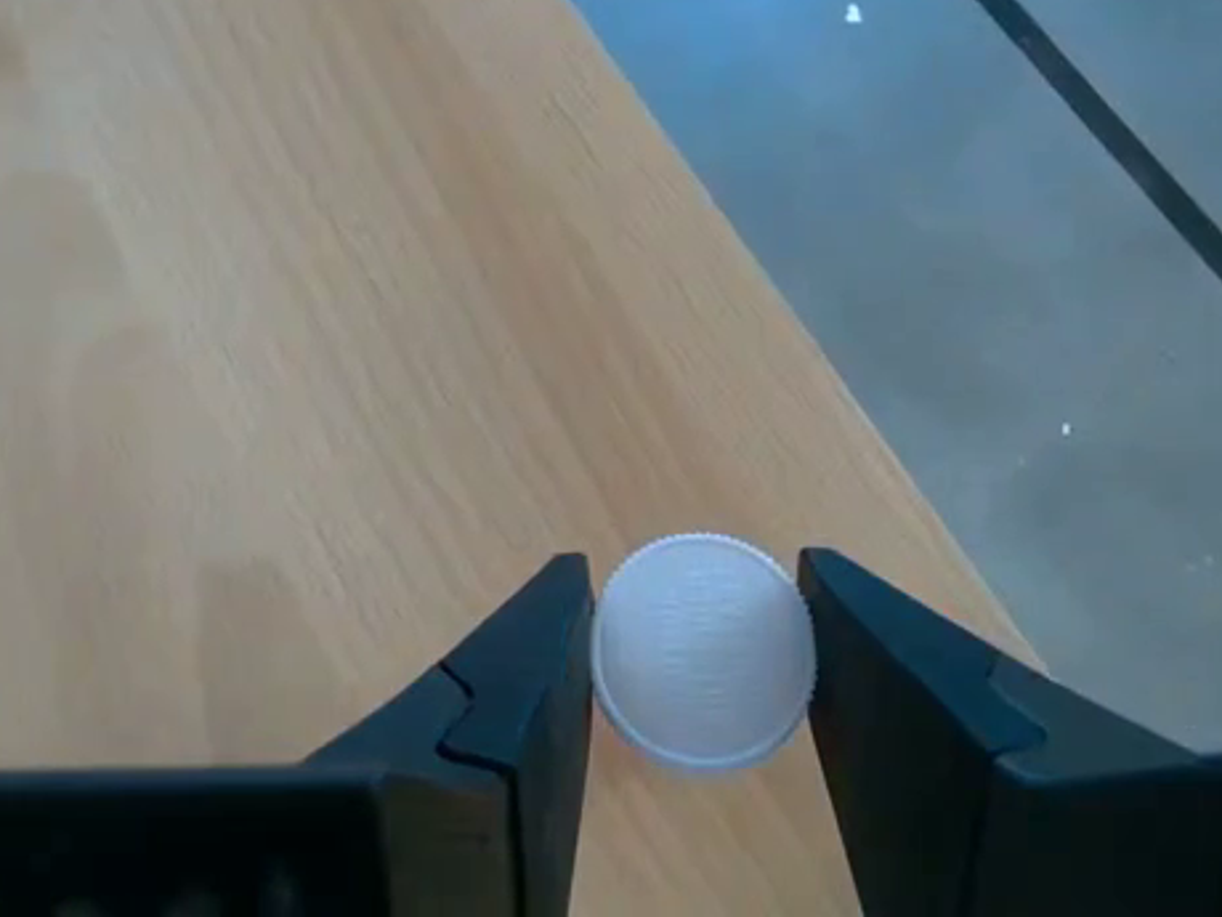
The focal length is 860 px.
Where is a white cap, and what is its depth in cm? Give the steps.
Pixel: (699, 628)
Opposite edges: (703, 535), (703, 769)
Apparent size = 769 - 535 = 234 px
True size ~ 2.6 cm
Depth = focal length * true size / apparent size = 860 * 2.6 / 234 = 9.6 cm
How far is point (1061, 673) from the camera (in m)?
1.19
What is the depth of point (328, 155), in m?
0.19
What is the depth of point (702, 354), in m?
0.18
